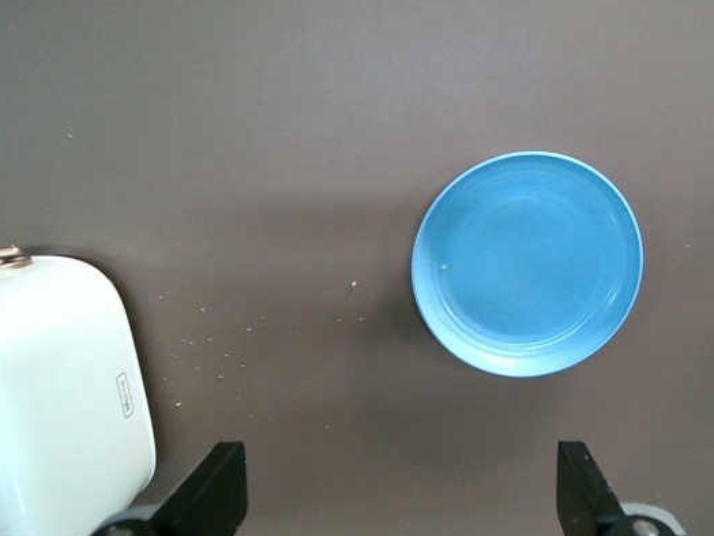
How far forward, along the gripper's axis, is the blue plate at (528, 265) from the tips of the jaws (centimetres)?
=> approximately 30.8 cm
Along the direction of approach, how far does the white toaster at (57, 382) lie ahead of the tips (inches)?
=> approximately 7.5 in
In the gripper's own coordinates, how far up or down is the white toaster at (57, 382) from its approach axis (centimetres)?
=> 4.3 cm down
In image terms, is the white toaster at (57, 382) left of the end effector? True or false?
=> true
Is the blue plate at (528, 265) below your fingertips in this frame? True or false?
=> false
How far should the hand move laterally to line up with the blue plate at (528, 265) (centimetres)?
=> 9.1 cm to the right
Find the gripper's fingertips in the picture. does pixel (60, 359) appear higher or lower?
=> higher
